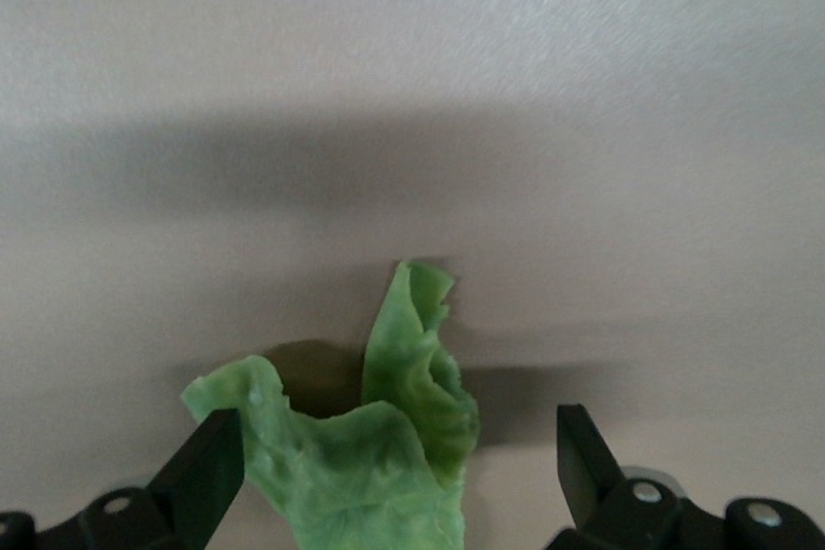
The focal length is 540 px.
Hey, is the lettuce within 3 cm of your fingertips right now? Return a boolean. true
